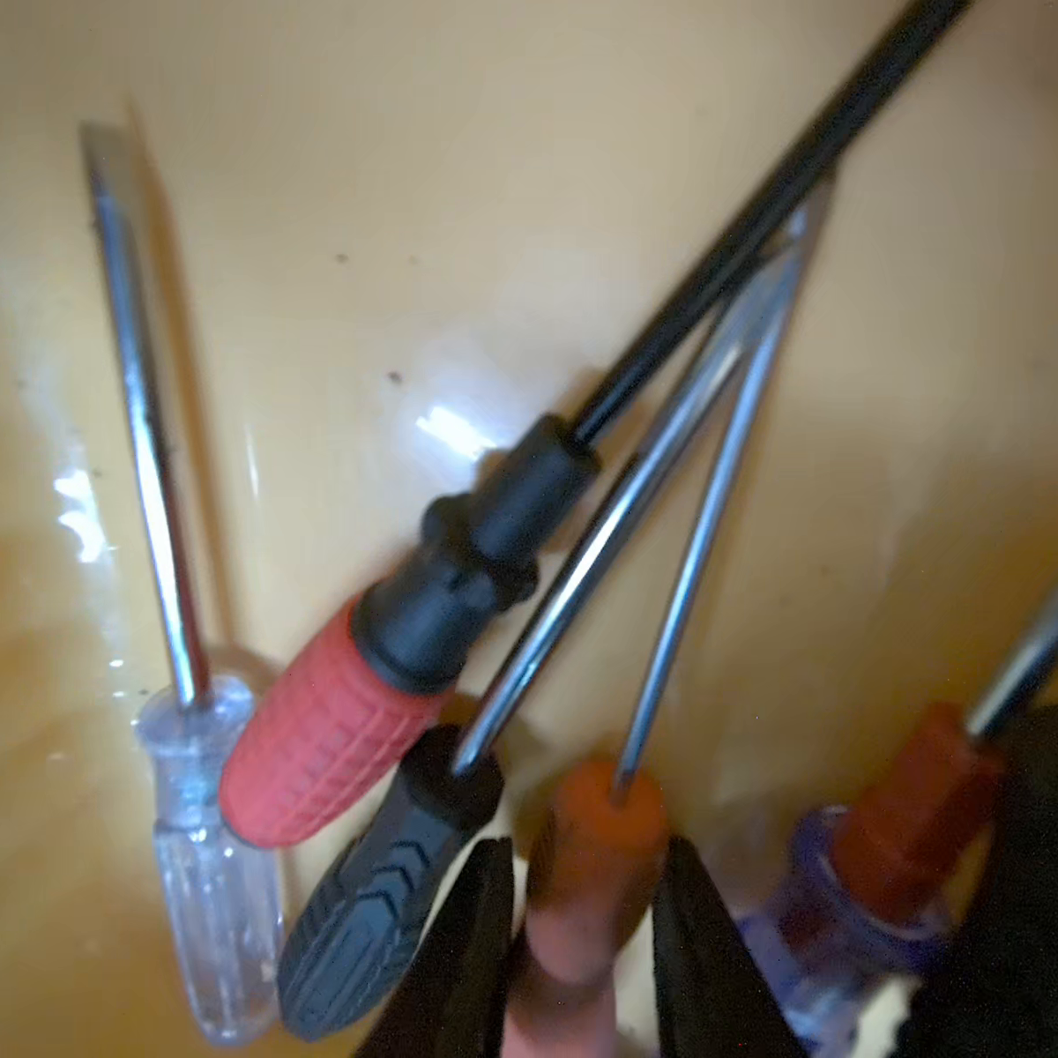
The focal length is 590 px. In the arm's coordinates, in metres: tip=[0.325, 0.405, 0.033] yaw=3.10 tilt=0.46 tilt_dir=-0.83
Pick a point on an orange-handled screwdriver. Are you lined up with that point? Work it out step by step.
Orange-handled screwdriver: pixel (595, 826)
Spot straight below the gripper: (566, 869)
Gap right in the picture ≈ 0.006 m
Gap up in the picture ≈ 0.013 m
Picture right, in the arm's axes = (cos(yaw), sin(yaw)) = (cos(3.10), sin(3.10)) = (-0.999, 0.042)
Picture up, in the arm's axes = (-sin(yaw), cos(yaw)) = (-0.042, -0.999)
Move = gap right × picture right + gap up × picture up = 0.006 × (-0.999, 0.042) + 0.013 × (-0.042, -0.999) = (-0.007, -0.013) m
Goal = tip + move = (0.325, 0.405) + (-0.007, -0.013) = (0.318, 0.392) m
Length of the move = √((-0.007)² + (-0.013)²) = 0.015 m
Lined up (within 0.02 m)? 0.015 < 0.02, so yes
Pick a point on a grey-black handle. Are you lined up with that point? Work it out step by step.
Grey-black handle: pixel (379, 901)
Spot straight below the gripper: (566, 869)
Gap right in the picture ≈ -0.023 m
Gap up in the picture ≈ 0.001 m
Picture right, in the arm's axes = (cos(yaw), sin(yaw)) = (cos(3.10), sin(3.10)) = (-0.999, 0.042)
Picture up, in the arm's axes = (-sin(yaw), cos(yaw)) = (-0.042, -0.999)
Move = gap right × picture right + gap up × picture up = -0.023 × (-0.999, 0.042) + 0.001 × (-0.042, -0.999) = (0.023, -0.002) m
Goal = tip + move = (0.325, 0.405) + (0.023, -0.002) = (0.348, 0.403) m
Length of the move = √(0.023² + (-0.002)²) = 0.023 m
Lined up (within 0.02 m)? 0.023 ≥ 0.02, so no
